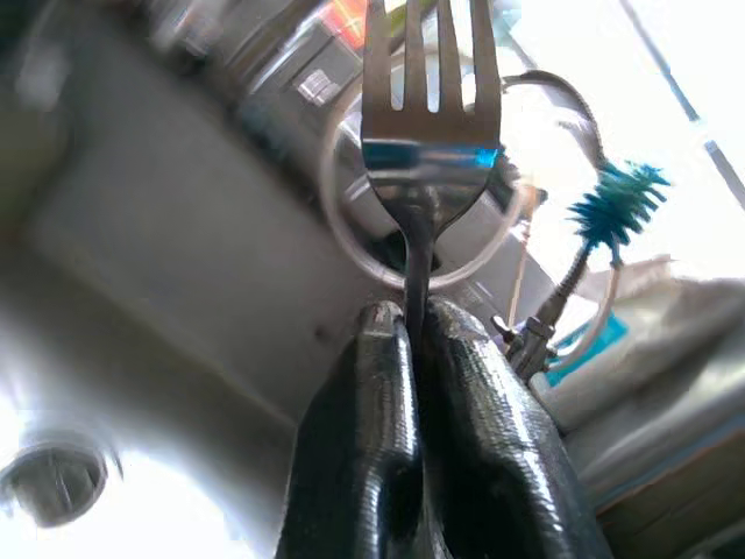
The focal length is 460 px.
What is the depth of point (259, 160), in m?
0.46
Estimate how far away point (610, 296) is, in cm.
44.2
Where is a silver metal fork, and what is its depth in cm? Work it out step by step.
Pixel: (427, 160)
Endpoints: (369, 178), (485, 178)
Apparent size = 485 - 369 = 116 px
Physical size ≈ 2.7 cm
Distance from the camera = focal length * physical size / apparent size = 460 * 2.7 / 116 = 10.7 cm
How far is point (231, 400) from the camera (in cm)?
53.4
